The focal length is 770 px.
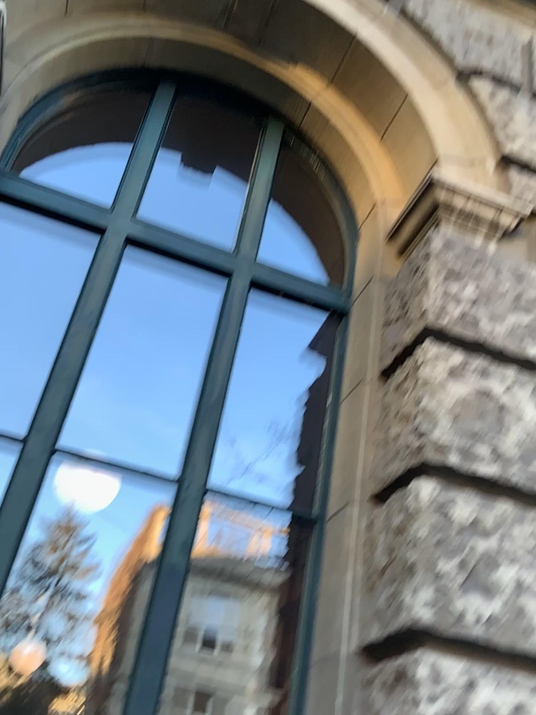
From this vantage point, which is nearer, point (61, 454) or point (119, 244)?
point (61, 454)

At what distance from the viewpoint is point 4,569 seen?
7.82 feet

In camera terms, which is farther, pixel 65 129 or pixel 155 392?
pixel 65 129

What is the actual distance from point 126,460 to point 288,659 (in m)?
0.87

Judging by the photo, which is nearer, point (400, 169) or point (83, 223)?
point (83, 223)

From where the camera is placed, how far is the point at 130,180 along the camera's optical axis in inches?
131

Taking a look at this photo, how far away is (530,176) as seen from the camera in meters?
3.25

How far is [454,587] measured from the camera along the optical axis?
2143 mm

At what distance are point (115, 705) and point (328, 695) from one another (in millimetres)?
644

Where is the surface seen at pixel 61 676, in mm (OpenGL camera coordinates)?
(-620, -963, -2316)

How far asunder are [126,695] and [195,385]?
1.15 metres

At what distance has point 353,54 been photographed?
351 cm

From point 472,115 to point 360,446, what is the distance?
1598mm

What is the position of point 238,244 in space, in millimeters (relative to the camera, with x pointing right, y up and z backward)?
(-129, 490, -3356)

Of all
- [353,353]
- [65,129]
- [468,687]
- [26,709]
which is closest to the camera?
[468,687]

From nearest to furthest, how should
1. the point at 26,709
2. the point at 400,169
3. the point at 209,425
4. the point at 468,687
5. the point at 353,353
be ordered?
1. the point at 468,687
2. the point at 26,709
3. the point at 209,425
4. the point at 353,353
5. the point at 400,169

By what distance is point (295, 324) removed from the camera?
337 cm

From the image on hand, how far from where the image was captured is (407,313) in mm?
2798

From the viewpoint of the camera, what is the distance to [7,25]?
3.01 metres

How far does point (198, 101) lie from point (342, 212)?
0.93 meters

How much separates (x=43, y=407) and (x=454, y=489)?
4.55 ft

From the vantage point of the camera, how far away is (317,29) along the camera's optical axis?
11.6 ft

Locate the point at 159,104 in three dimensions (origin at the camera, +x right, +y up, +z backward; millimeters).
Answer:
(-499, 1161, -3558)
